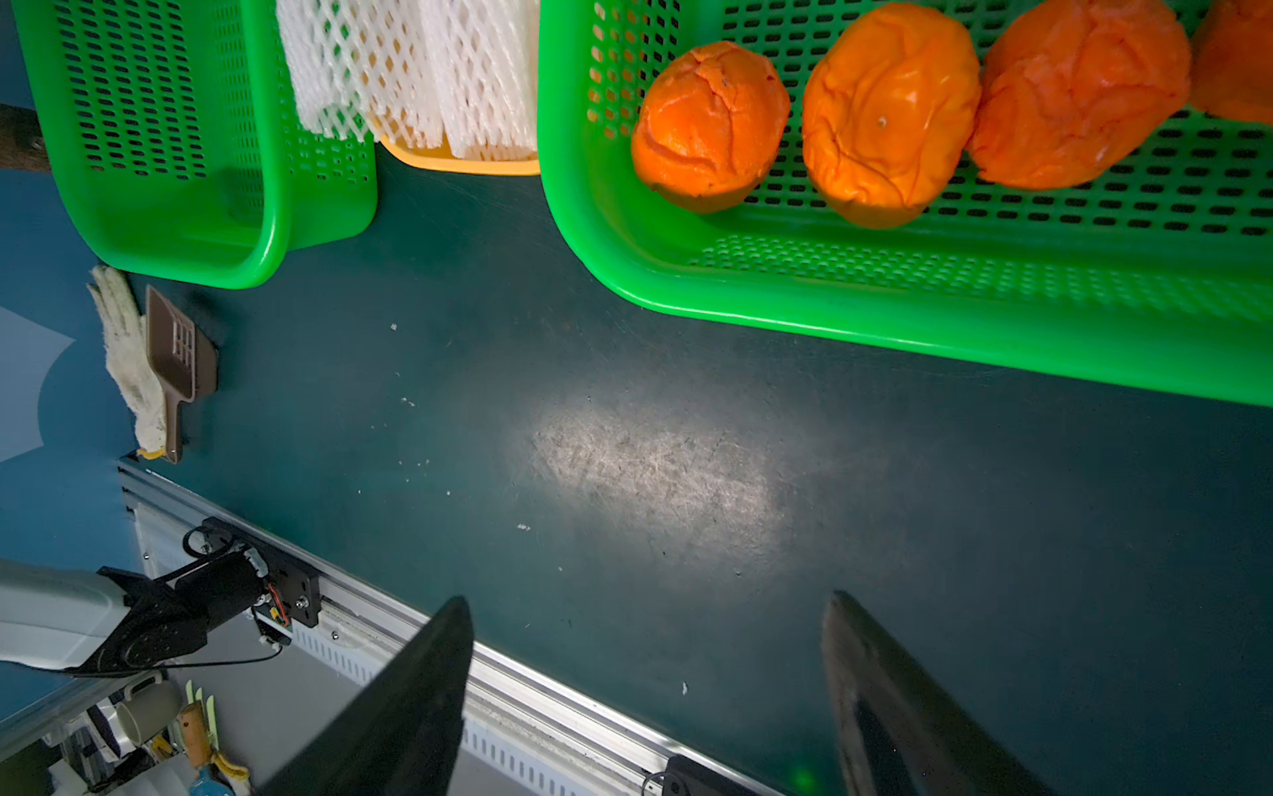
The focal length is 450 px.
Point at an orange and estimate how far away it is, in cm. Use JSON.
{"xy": [718, 103], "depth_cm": 18.6}
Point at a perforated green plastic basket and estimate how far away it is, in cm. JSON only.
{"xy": [1111, 280], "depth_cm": 17.5}
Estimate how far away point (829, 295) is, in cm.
16.0
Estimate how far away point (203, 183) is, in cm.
40.1
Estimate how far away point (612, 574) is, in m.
0.340
